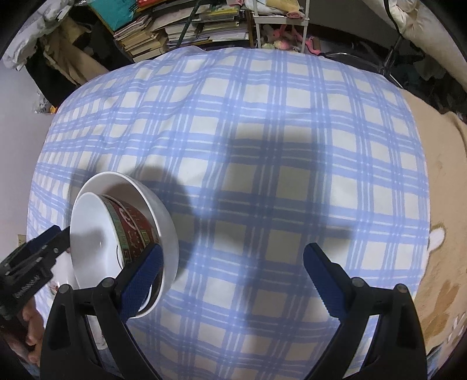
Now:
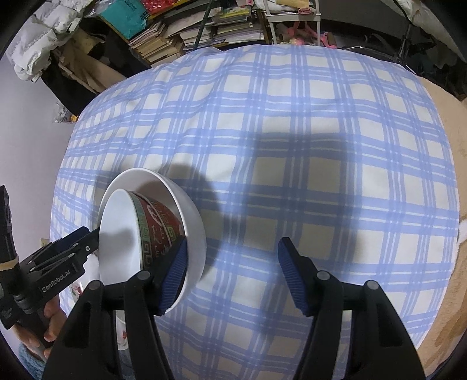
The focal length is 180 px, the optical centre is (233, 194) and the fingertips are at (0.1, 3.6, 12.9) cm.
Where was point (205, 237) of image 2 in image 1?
[177, 241]
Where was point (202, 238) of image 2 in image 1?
[175, 242]
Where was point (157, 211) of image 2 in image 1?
[131, 215]
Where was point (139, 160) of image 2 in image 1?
[114, 160]
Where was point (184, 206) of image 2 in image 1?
[156, 211]
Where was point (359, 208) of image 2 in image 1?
[326, 216]
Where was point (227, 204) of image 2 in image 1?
[198, 208]
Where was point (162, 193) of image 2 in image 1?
[135, 197]
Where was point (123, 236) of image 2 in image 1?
[94, 238]
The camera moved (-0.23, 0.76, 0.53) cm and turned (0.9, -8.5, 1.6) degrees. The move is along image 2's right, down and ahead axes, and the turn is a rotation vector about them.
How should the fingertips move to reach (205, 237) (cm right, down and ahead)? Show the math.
Match in image 1: (177, 241)
Lens distortion: small
Corrected for the turn = (177, 241) rotated by (-0.9, 8.5, -1.6) degrees = (206, 244)
Parallax in y = 244 - 237 = 7 px, too small to triangulate
Estimated depth ≈ 14.0 cm
Right of the camera ≈ -2.2 cm
Down from the camera ≈ 3.5 cm
Offset = (right, down, depth) - fingertips = (-2.2, 3.5, 14.0) - (0.1, 3.6, 12.9) = (-2.3, -0.1, 1.1) cm
Would closing now pinch that exact spot? maybe
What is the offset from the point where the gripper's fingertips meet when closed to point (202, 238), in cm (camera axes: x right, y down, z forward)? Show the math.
Match in image 1: (175, 242)
Lens distortion: small
Corrected for the turn = (175, 242) rotated by (-0.9, 8.5, -1.6) degrees = (204, 244)
Parallax in y = 244 - 238 = 6 px, too small to triangulate
Estimated depth ≈ 13.6 cm
Right of the camera ≈ -2.3 cm
Down from the camera ≈ 3.5 cm
Offset = (right, down, depth) - fingertips = (-2.3, 3.5, 13.6) - (0.1, 3.6, 12.9) = (-2.4, -0.1, 0.7) cm
Would closing now pinch that exact spot? maybe
